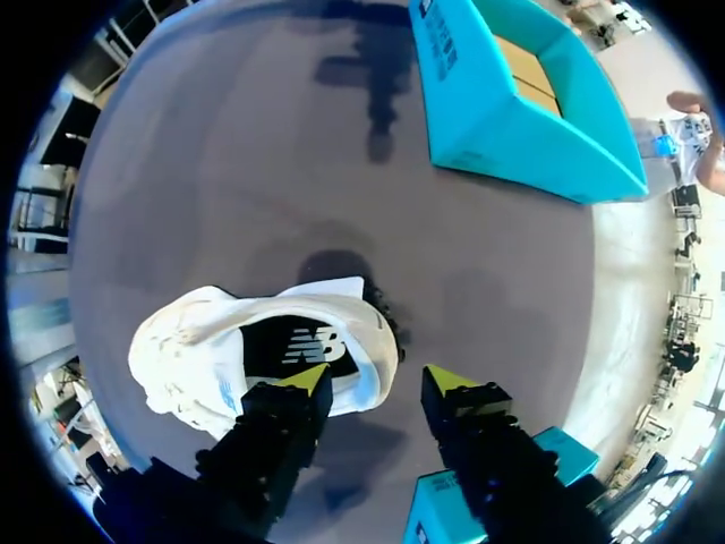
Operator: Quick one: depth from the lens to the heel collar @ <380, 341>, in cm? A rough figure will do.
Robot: Around 13 cm.
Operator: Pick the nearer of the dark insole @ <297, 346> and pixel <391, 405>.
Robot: The dark insole @ <297, 346>.
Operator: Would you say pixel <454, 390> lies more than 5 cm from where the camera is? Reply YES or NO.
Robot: YES.
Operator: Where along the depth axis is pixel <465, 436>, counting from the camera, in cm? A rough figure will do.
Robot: Around 6 cm.
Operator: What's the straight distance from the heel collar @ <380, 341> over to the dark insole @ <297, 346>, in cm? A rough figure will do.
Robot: Around 8 cm.
